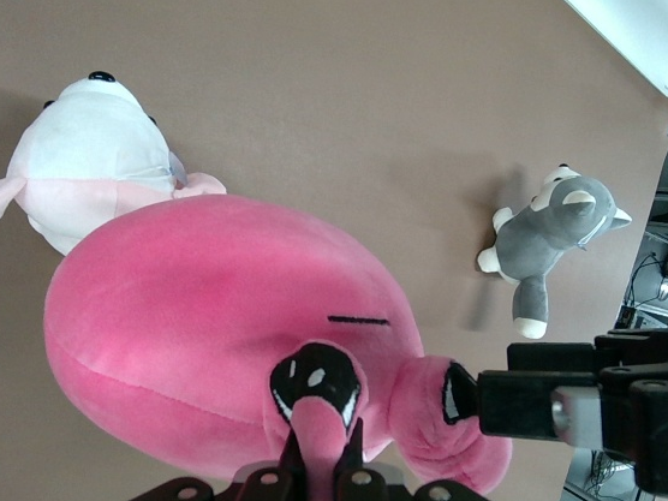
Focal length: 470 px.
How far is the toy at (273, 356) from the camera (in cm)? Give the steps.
Real span ≈ 20.4 cm
Edges: (70, 254), (504, 472)
Apparent span = √((504 - 70)² + (472 - 254)²) = 486 px
Depth = focal length × real span / apparent span = 470 × 20.4 / 486 = 19.7 cm
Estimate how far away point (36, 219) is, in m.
0.31
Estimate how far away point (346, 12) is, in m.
0.55
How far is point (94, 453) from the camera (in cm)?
49.3
